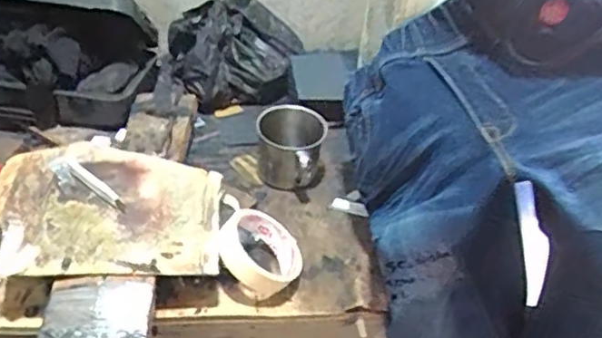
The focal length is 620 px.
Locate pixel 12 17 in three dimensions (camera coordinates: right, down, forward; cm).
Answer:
(-39.1, -20.4, 84.0)

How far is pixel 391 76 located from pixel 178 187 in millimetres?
257

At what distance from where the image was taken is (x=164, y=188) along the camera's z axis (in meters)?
0.68

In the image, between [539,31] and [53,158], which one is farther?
[53,158]

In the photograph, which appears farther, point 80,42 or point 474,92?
point 80,42

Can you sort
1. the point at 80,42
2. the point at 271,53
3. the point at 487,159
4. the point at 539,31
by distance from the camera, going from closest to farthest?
the point at 487,159 → the point at 539,31 → the point at 80,42 → the point at 271,53

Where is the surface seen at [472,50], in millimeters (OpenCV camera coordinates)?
(163, -112, 619)

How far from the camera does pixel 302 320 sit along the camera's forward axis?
0.64m

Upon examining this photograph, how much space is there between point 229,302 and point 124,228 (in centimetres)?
13.2

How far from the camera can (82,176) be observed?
669mm

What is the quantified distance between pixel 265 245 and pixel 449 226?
0.23 meters

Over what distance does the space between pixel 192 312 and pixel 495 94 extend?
0.36 meters

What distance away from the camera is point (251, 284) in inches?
24.48

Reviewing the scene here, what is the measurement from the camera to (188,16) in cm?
93.2

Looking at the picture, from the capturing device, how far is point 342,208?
0.75 metres

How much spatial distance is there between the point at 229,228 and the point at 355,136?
0.552 ft

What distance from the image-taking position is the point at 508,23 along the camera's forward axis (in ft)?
2.01

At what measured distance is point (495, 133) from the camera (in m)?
0.54

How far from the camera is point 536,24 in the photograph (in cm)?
59.6

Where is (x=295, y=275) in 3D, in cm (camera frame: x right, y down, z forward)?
(-0.6, 11.1, 63.7)

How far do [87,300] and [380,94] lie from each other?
0.34 meters

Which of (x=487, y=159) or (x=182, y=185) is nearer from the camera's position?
(x=487, y=159)

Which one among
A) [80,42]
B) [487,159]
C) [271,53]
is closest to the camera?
[487,159]
